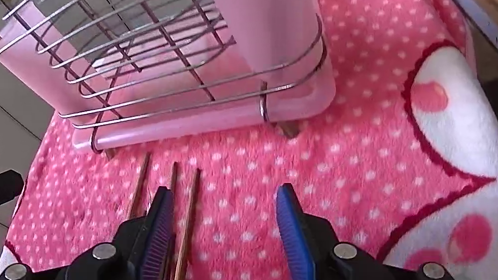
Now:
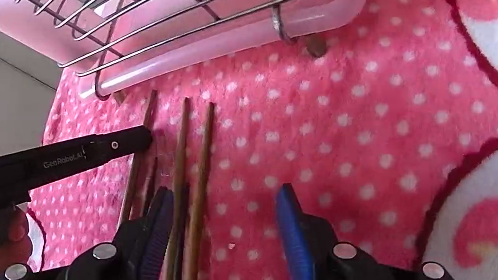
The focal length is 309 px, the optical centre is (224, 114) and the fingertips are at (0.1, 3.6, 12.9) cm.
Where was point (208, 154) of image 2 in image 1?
[193, 211]
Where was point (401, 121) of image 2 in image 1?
[355, 192]
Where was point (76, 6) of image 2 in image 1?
[88, 67]
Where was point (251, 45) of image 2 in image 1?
[237, 125]
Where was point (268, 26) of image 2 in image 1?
[253, 110]
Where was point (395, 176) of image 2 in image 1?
[348, 233]
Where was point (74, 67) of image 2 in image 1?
[73, 119]
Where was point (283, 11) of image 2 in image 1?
[268, 100]
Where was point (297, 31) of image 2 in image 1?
[277, 117]
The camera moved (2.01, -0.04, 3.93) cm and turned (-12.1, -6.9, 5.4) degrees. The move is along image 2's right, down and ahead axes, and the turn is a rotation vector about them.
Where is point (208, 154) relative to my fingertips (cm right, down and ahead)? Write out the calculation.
In image 1: (193, 211)
Lens distortion: small
Without the rotation = (193, 211) rotated by (12.1, 6.9, -5.4) degrees = (237, 143)
Shift in x = 237 - 208 = 29 px
Pixels from centre = 237 - 224 = 13 px
Depth = (focal length · move right - pixels from centre · move ahead) / shift = (309 · 2.01 - 13 · 3.93) / 29 = (621.09 - 51.09) / 29 = 570 / 29 = 19.7 cm
Right of the camera = (x - centre x) · depth / focal length = (208 - 224) · 19.7 / 309 = -1.0 cm
Down from the camera = (y - centre y) · depth / focal length = (154 - 114) · 19.7 / 309 = 2.6 cm
Offset = (right, down, depth) - fingertips = (-1.0, 2.6, 19.7) - (0.1, 3.6, 12.9) = (-1.1, -1.0, 6.8) cm
Between the fingers? no
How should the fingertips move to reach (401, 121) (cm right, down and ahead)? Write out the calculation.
In image 1: (355, 192)
Lens distortion: too large to triangulate
Depth ≈ 13.9 cm
Right of the camera ≈ 9.1 cm
Down from the camera ≈ 0.4 cm
Offset = (right, down, depth) - fingertips = (9.1, 0.4, 13.9) - (0.1, 3.6, 12.9) = (9.0, -3.2, 1.0) cm
Between the fingers? no
